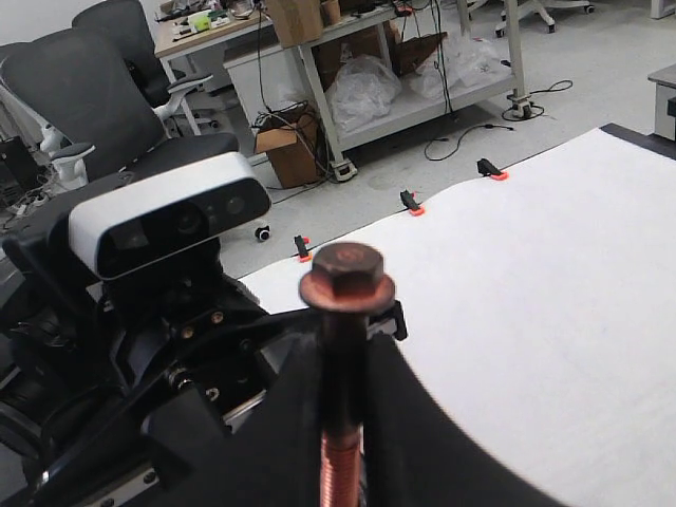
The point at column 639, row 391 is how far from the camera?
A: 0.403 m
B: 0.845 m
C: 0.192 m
A
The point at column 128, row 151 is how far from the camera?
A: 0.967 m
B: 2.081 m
B
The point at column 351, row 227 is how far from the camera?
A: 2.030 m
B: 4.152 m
A
